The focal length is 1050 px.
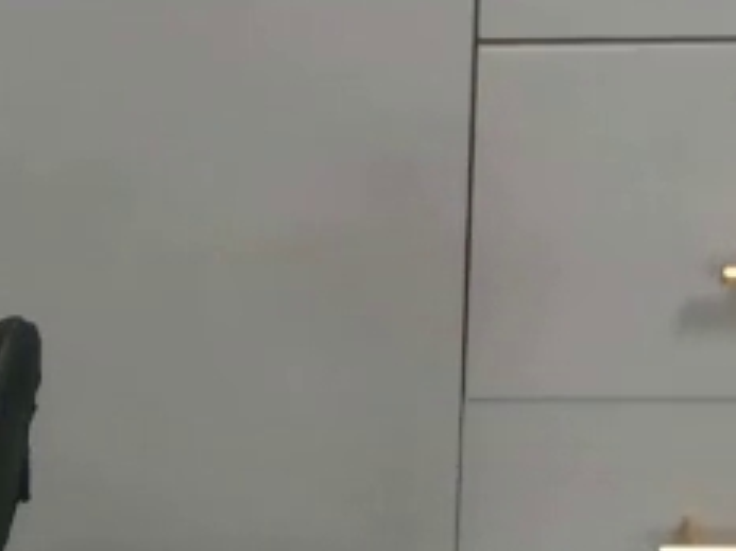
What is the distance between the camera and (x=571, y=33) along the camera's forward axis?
1.462 ft

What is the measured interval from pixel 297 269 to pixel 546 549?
10.07 inches

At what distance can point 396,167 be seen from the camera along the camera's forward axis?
0.485m

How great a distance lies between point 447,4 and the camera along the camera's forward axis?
44.1 centimetres

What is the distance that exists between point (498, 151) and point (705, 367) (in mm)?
175

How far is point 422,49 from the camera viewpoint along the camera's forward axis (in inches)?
17.81

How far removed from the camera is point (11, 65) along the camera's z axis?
0.462 meters

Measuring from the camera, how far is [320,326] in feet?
1.775

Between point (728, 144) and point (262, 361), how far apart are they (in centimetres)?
25.5

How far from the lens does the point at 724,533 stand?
0.626 meters

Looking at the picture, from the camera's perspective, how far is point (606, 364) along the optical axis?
1.805ft

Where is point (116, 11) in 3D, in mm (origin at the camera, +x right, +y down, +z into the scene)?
(-105, -109, 446)

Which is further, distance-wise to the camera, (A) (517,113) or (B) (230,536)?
(B) (230,536)

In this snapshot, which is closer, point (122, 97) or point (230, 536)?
point (122, 97)

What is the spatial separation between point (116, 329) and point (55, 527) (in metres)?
0.175

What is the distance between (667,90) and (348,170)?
14.4cm

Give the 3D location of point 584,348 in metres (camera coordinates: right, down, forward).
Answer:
(0.113, 0.039, 0.543)

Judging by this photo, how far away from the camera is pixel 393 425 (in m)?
0.580

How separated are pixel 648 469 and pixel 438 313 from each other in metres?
0.167

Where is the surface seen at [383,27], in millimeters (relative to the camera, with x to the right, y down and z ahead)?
(7, -103, 447)
